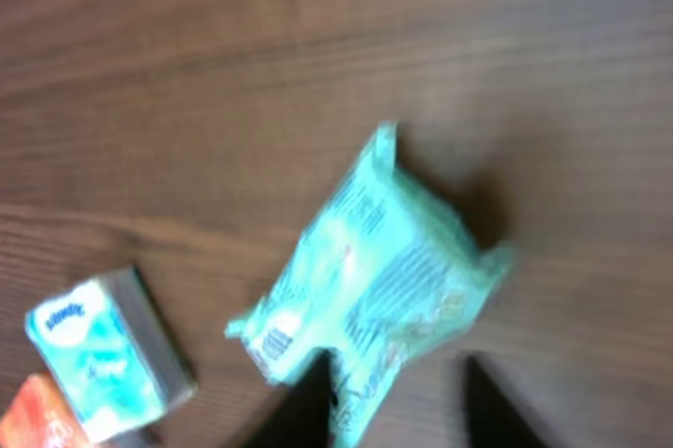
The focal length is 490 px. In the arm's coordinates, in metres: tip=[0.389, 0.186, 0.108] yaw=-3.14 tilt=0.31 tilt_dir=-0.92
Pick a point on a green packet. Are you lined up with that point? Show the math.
Green packet: pixel (387, 280)
Where the gripper would land: (442, 264)
Error right in the image ≈ -0.020 m
Error up in the image ≈ -0.010 m
Image right, in the arm's axes = (cos(yaw), sin(yaw)) = (cos(-3.14), sin(-3.14)) = (-1.000, -0.002)
Image up, in the arm's axes = (-sin(yaw), cos(yaw)) = (0.002, -1.000)
Move = error right × image right + error up × image up = -0.020 × (-1.000, -0.002) + (-0.010) × (0.002, -1.000) = (0.020, 0.010) m
New position = tip + move = (0.389, 0.186) + (0.020, 0.010) = (0.409, 0.196) m
Distance to move = √(0.020² + 0.010²) = 0.022 m
Lined up (within 0.02 m)? 0.022 ≥ 0.02, so no
